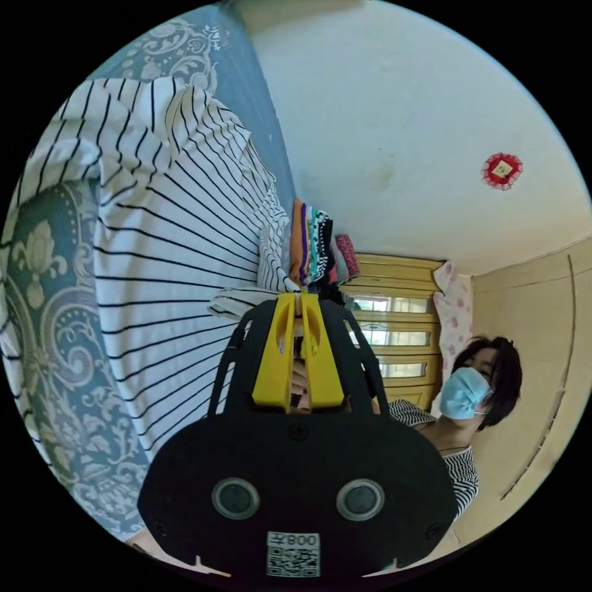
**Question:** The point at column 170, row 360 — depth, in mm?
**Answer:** 239mm

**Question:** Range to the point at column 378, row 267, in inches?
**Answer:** 93.7in

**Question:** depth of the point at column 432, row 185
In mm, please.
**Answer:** 840mm

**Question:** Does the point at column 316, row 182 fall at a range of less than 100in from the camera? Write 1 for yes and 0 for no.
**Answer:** 1

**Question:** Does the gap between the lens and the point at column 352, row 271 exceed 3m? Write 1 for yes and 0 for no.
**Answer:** 0

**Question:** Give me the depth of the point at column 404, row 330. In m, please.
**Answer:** 2.322m

